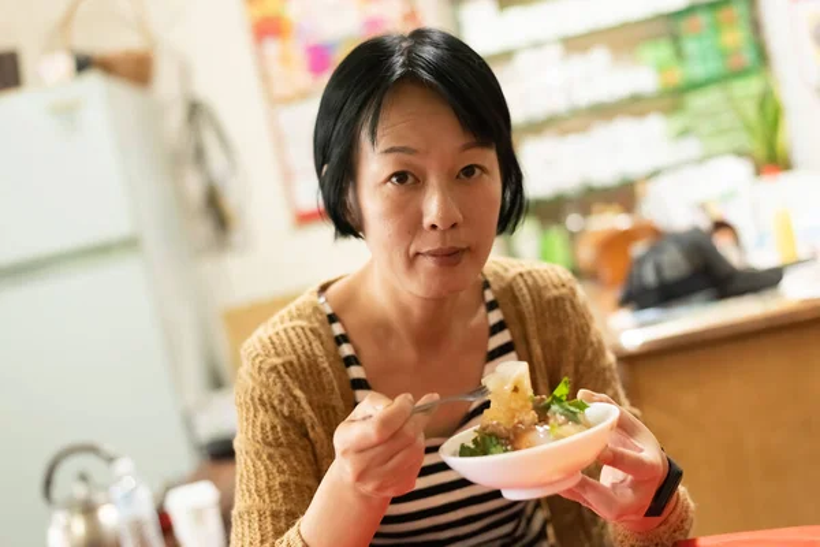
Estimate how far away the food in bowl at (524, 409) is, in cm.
95.4
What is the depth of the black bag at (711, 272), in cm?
211.5
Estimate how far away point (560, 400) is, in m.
0.967
